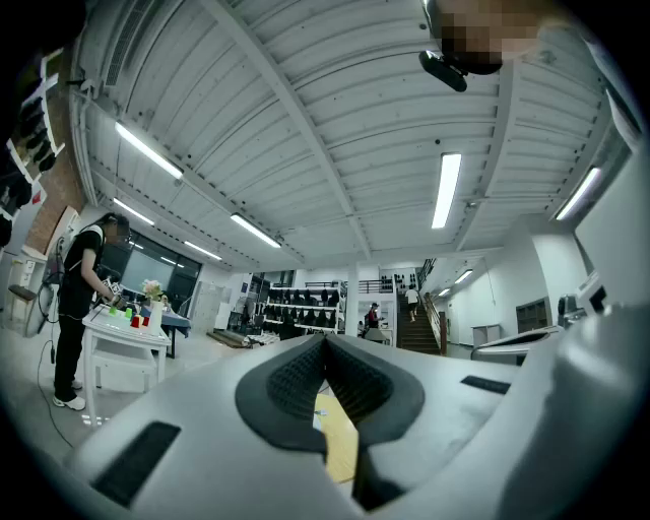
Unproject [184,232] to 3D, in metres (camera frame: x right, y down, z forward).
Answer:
(-3.661, -0.757, 3.206)

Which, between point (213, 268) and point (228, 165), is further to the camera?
point (213, 268)

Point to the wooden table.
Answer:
[342, 447]

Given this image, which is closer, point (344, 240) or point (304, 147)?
point (304, 147)

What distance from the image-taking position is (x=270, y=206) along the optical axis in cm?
263.8

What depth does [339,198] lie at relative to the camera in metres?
2.070

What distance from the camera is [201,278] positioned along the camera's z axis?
15.253 ft

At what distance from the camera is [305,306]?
11.214ft

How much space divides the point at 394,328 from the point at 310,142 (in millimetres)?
5271

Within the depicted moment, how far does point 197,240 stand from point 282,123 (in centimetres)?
418.3

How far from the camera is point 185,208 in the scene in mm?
2675

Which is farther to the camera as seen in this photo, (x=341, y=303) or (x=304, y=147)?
(x=341, y=303)

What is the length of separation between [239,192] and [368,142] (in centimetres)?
213.4

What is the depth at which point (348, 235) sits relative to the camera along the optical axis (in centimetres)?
327.3

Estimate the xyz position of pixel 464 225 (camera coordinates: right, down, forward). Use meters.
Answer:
(2.761, -0.684, 2.361)

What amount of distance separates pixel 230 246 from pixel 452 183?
521.1cm

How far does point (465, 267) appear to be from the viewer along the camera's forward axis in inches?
158.47

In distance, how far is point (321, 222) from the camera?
288.8 centimetres
